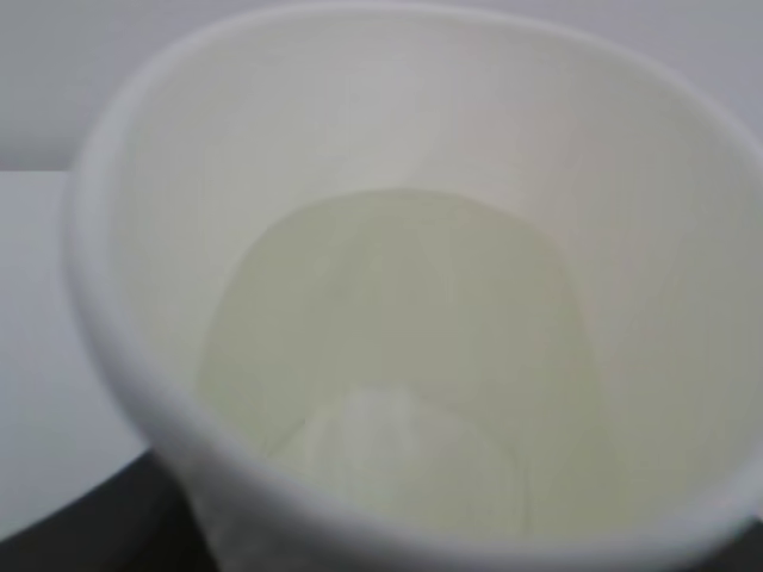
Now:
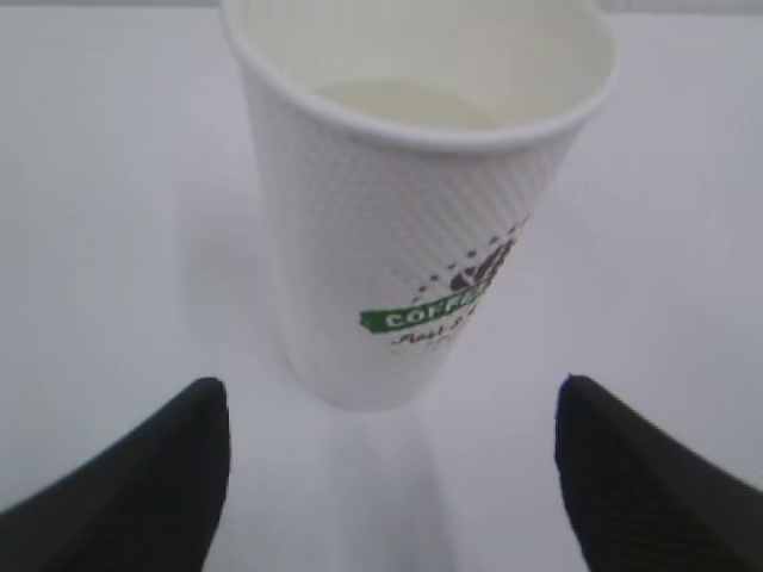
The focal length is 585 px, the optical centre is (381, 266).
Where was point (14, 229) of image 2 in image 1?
[48, 479]
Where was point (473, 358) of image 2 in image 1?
out of view
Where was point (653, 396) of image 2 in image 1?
out of view
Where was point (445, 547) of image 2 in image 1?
out of view
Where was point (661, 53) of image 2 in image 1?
out of view
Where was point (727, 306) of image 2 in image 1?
out of view
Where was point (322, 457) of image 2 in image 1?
out of view
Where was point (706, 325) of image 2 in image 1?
out of view
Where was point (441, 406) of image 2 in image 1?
out of view
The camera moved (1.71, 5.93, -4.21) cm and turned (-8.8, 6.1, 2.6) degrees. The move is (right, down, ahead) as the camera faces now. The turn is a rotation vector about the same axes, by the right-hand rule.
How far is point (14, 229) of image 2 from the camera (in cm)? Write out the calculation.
Match in image 1: (48, 479)
Lens distortion: small
Without the rotation = (48, 479) rotated by (8.8, -6.1, -2.6) degrees = (-13, 409)
Parallax in y = 409 - 229 = 180 px
Pixels from centre = 409 - 266 = 143 px
Depth = (focal length × move down - pixels from centre × move ahead) / parallax = (585 × 5.93 - 143 × (-4.21)) / 180 = (3469.05 - (-602.03)) / 180 = 4071.08 / 180 = 22.6 cm
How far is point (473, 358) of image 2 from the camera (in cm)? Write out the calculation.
Match in image 1: out of view, so can't triangulate
Estimated depth ≈ 21.5 cm
